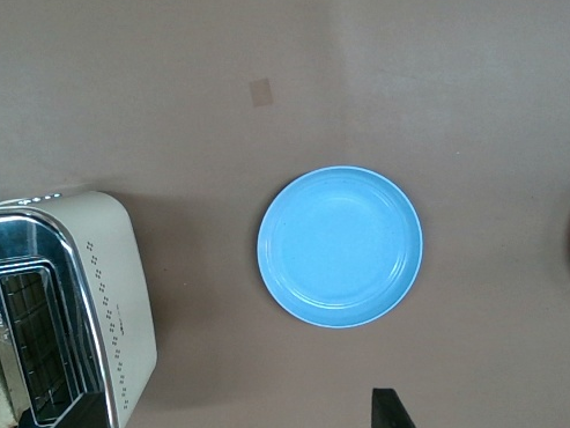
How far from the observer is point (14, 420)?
0.372m

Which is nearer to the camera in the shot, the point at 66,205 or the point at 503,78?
the point at 66,205

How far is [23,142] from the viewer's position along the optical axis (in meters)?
0.521

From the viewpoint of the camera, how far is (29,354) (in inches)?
15.25

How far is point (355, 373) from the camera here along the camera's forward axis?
0.585 meters

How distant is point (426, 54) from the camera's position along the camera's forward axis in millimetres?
534

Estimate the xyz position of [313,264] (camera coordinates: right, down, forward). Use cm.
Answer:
(3.5, 6.3, 55.4)

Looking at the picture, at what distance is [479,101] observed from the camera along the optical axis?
545 mm

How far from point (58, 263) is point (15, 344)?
0.276ft

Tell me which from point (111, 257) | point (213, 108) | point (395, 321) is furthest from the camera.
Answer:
point (395, 321)

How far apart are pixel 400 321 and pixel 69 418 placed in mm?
505

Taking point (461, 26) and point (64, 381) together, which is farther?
point (461, 26)

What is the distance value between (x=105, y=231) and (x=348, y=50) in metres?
0.339

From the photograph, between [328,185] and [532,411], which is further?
[532,411]

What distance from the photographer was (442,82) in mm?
540

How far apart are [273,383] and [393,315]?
0.592 feet

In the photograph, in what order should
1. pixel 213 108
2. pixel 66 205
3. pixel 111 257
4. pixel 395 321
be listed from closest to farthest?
1. pixel 66 205
2. pixel 111 257
3. pixel 213 108
4. pixel 395 321

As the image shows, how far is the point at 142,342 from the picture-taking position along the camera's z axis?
487 mm

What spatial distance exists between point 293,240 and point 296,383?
0.194 metres

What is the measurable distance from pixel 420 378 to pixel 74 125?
540 millimetres

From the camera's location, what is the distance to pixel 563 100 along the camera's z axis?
0.551 metres

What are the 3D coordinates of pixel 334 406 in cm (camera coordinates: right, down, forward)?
(6.6, 25.7, 59.0)

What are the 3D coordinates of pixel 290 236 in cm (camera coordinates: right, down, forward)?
(0.7, 2.8, 54.7)
